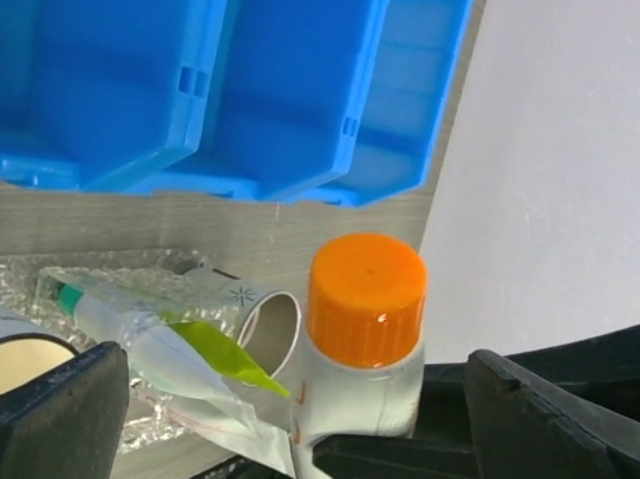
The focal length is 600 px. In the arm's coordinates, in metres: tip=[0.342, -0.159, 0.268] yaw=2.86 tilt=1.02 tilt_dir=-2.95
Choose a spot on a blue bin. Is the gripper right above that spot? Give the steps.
Blue bin: at (0, 62)
Spot straight below the gripper: (294, 353)
Error right in the image ~ 0.078 m (measured in the arm's xy plane; from this camera angle, the point appears left of the landing spot)
Error up in the image ~ 0.046 m
Image right, in the arm's axes = (cos(yaw), sin(yaw)) = (cos(2.86), sin(2.86)) = (-0.961, 0.278)
Image up, in the arm's axes = (-sin(yaw), cos(yaw)) = (-0.278, -0.961)
Move = error right * image right + error up * image up = 0.078 * (-0.961, 0.278) + 0.046 * (-0.278, -0.961) = (-0.088, -0.023) m
New position = tip + move = (0.342, -0.159) + (-0.088, -0.023) = (0.254, -0.182) m
Distance to move = sqrt((-0.088)**2 + (-0.023)**2) = 0.091 m
Lined up (within 0.02 m)? 0.091 >= 0.02, so no
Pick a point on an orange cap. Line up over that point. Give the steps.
Orange cap: at (367, 277)
Spot straight below the gripper: (294, 353)
Error right in the image ~ 0.002 m
Error up in the image ~ 0.025 m
Image right, in the arm's axes = (cos(yaw), sin(yaw)) = (cos(2.86), sin(2.86)) = (-0.961, 0.278)
Image up, in the arm's axes = (-sin(yaw), cos(yaw)) = (-0.278, -0.961)
Move = error right * image right + error up * image up = 0.002 * (-0.961, 0.278) + 0.025 * (-0.278, -0.961) = (-0.009, -0.023) m
New position = tip + move = (0.342, -0.159) + (-0.009, -0.023) = (0.333, -0.182) m
Distance to move = sqrt((-0.009)**2 + (-0.023)**2) = 0.025 m
Lined up already (within 0.02 m)? 0.025 >= 0.02, so no
